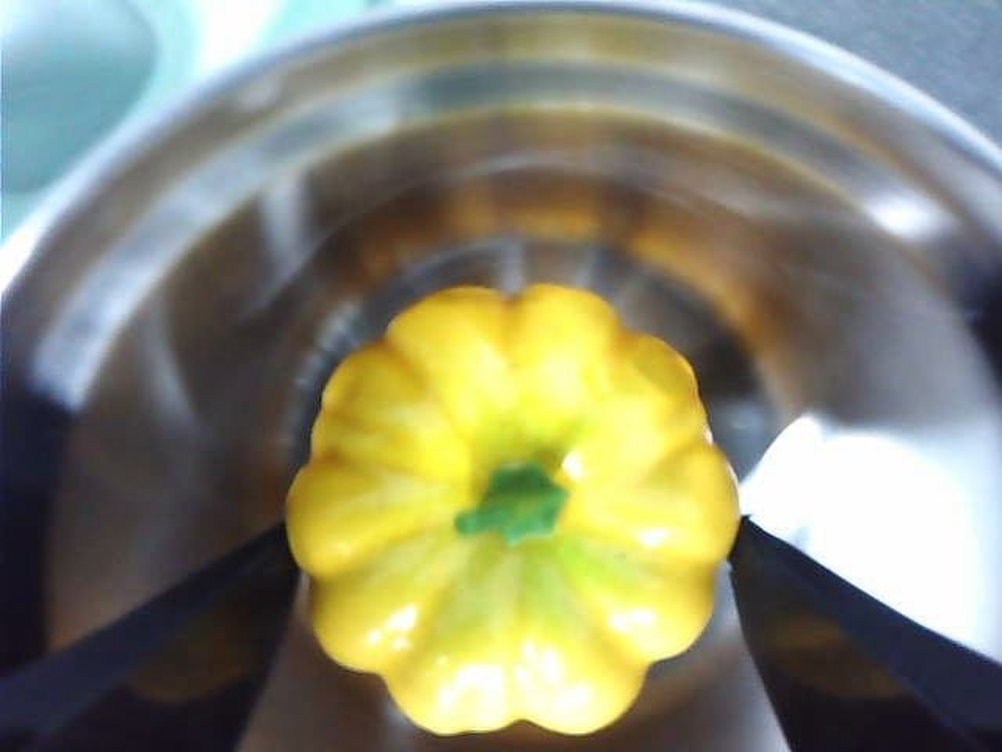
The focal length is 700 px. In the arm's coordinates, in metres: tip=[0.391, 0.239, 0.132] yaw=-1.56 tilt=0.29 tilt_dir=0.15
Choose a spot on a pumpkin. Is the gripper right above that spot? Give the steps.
Pumpkin: at (512, 505)
Going straight down, the gripper lands at: (519, 543)
Error right in the image ~ -0.001 m
Error up in the image ~ 0.014 m
Image right, in the arm's axes = (cos(yaw), sin(yaw)) = (cos(-1.56), sin(-1.56)) = (0.011, -1.000)
Image up, in the arm's axes = (-sin(yaw), cos(yaw)) = (1.000, 0.011)
Move = error right * image right + error up * image up = -0.001 * (0.011, -1.000) + 0.014 * (1.000, 0.011) = (0.014, 0.001) m
New position = tip + move = (0.391, 0.239) + (0.014, 0.001) = (0.405, 0.240) m
Distance to move = sqrt(0.014**2 + 0.001**2) = 0.014 m
Lined up (within 0.02 m)? 0.014 < 0.02, so yes
